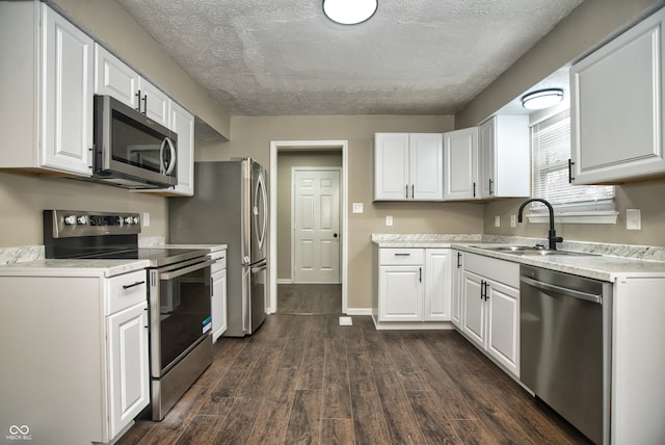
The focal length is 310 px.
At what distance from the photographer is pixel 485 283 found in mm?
2379

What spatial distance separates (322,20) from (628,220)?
223 cm

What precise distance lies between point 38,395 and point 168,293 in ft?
2.13

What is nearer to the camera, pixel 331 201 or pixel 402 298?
pixel 402 298

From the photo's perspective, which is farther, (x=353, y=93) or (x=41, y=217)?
(x=353, y=93)

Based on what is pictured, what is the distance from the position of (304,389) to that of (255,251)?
1431 mm

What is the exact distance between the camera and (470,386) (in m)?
2.04

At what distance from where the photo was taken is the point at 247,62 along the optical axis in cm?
252

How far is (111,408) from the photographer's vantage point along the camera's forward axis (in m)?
1.39

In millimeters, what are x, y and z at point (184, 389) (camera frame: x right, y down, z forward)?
(-939, 1057, 1940)

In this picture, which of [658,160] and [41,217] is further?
[41,217]

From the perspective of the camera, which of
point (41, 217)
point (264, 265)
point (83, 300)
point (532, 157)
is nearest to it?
point (83, 300)

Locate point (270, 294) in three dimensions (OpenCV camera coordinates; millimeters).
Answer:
(-754, 881, 3734)

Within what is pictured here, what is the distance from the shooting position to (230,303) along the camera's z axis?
287 centimetres

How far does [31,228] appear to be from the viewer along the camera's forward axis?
5.27 feet

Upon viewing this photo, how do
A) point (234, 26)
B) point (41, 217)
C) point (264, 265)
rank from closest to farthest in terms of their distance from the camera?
1. point (41, 217)
2. point (234, 26)
3. point (264, 265)

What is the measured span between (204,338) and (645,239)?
2.83 m

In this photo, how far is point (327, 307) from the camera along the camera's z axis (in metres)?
3.99

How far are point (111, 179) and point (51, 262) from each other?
57 cm

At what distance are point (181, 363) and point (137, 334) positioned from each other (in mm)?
455

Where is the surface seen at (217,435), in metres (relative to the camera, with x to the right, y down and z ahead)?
(-0.59, 1.09, 1.57)

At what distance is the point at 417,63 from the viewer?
2527mm

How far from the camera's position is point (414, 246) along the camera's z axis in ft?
10.0
